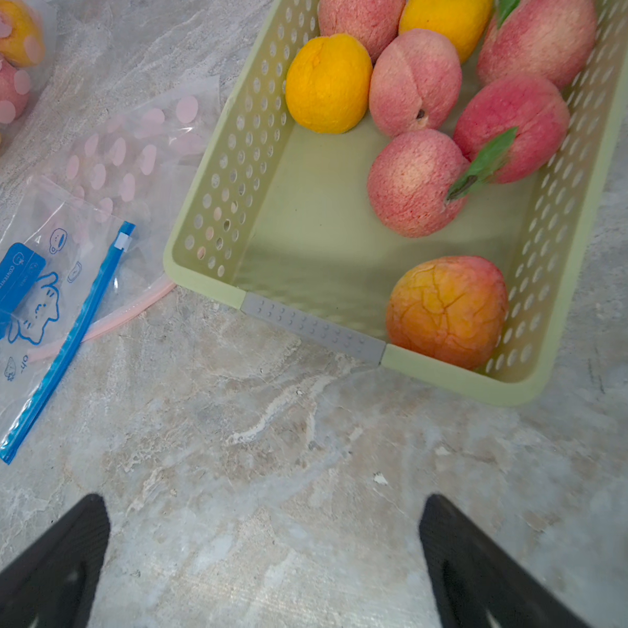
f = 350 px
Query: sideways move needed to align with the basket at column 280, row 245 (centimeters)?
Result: 0.9 right
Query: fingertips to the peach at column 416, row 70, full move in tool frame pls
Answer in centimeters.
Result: 9.9 right, 11.9 up, 22.0 forward
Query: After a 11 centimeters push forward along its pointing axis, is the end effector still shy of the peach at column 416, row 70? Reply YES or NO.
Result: YES.
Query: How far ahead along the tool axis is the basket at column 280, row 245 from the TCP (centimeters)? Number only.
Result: 22.9
